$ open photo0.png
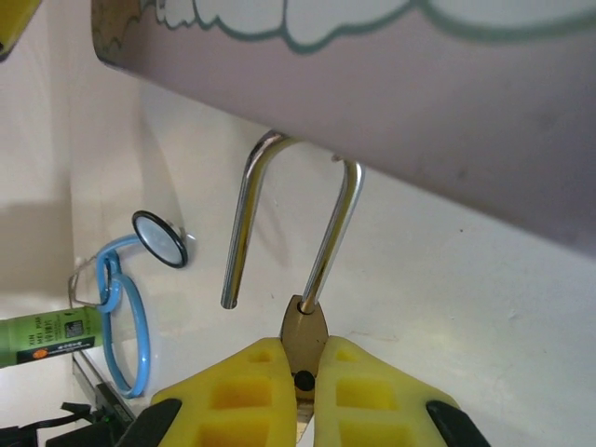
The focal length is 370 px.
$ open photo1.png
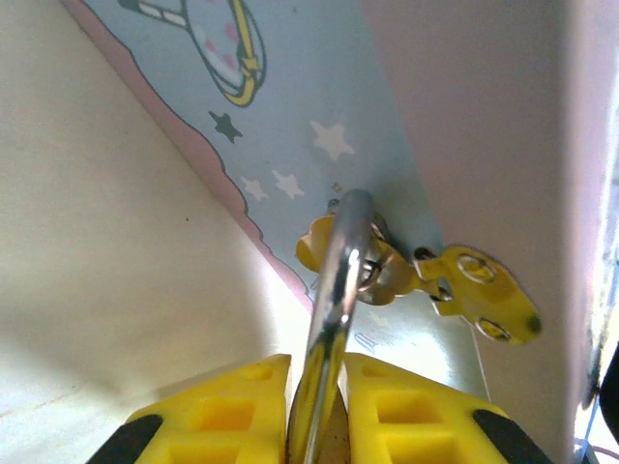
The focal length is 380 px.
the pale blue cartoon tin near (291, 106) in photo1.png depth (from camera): 53 mm
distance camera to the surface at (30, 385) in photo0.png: 581 mm
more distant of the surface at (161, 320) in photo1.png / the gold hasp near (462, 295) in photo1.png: The surface at (161, 320) in photo1.png
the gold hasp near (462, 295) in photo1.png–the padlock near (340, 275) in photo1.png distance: 22 mm
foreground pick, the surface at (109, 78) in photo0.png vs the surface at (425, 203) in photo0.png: The surface at (425, 203) in photo0.png
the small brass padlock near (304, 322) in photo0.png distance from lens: 93 mm
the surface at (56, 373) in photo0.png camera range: 604 mm
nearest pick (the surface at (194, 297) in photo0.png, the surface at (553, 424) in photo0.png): The surface at (553, 424) in photo0.png
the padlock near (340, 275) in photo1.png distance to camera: 56 mm
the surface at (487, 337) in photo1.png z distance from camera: 69 mm
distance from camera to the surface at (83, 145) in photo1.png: 70 mm
